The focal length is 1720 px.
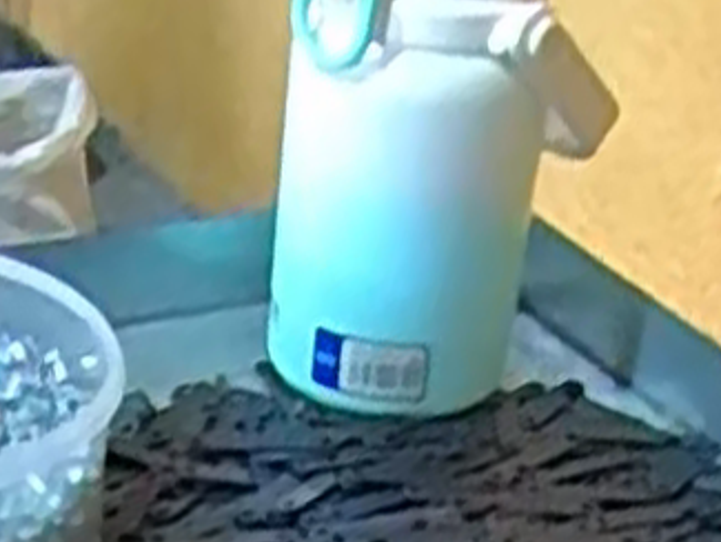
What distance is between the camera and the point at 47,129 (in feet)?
7.75

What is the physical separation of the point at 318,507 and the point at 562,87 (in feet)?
0.55

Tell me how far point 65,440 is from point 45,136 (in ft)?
6.15

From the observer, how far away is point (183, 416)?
61.0 cm

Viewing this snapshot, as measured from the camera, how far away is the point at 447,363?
2.043ft

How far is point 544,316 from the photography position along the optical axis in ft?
2.36

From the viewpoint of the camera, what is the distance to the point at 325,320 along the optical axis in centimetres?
62.7

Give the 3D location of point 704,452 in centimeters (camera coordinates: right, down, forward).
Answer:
(12.6, 6.6, 62.1)

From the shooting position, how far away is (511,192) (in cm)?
61.0

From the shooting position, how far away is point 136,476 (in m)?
0.57

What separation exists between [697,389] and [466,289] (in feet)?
0.34

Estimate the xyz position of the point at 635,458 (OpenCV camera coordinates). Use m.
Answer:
(0.098, 0.066, 0.605)

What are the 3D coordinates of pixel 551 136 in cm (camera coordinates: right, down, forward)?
(6.8, -4.7, 61.2)

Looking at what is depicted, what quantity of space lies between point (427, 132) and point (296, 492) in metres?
0.13

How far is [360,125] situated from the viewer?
23.02 inches

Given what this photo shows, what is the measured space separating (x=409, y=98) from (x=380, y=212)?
0.04 m

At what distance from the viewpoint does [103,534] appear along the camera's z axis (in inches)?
20.80

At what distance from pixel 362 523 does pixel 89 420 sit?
10.2 cm
